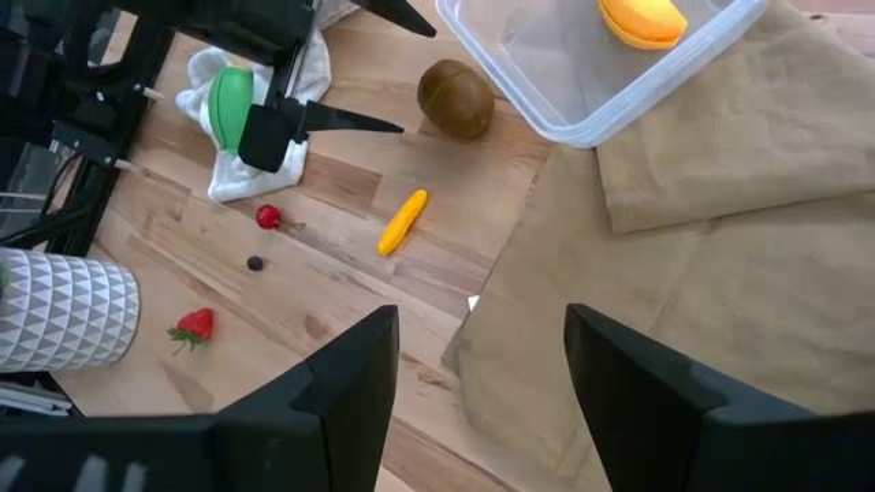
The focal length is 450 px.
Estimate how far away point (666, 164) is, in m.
0.296
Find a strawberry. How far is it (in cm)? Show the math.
Pixel: (193, 332)
Opposite edges: (173, 339), (212, 323)
Size in the image = √((212 − 173)² + (339 − 323)²) = 42 px
True size ≈ 4.2 cm
Distance = focal length × true size ÷ size in the image = 450 × 4.2 ÷ 42 = 45.0 cm
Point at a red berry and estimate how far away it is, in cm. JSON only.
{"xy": [268, 216], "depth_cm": 44.4}
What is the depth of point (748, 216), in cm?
27.2
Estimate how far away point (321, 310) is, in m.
0.410
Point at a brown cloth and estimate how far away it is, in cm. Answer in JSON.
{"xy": [755, 141], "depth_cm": 27.6}
